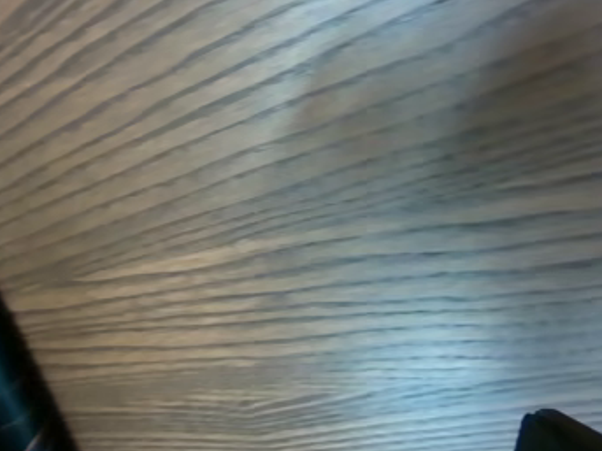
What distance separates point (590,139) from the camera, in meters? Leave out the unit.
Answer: 0.173
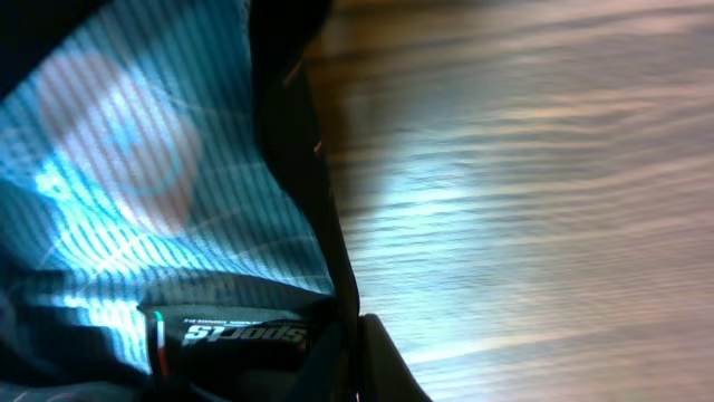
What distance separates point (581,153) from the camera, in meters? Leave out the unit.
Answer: 0.096
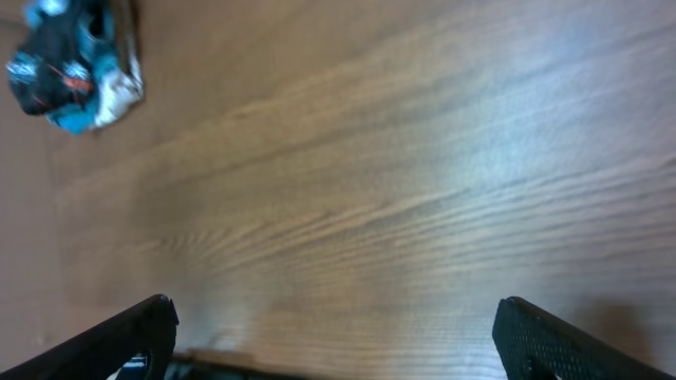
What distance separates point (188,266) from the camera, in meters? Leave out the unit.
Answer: 0.559
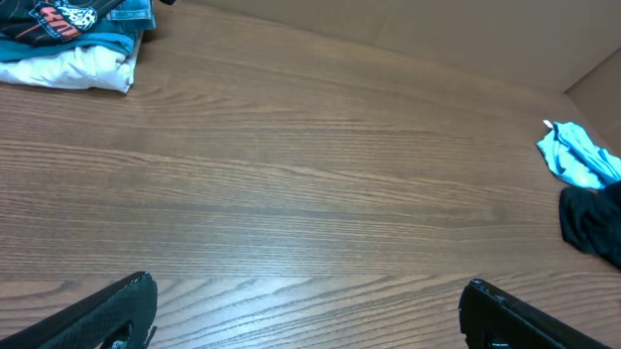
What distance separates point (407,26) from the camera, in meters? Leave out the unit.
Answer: 0.720
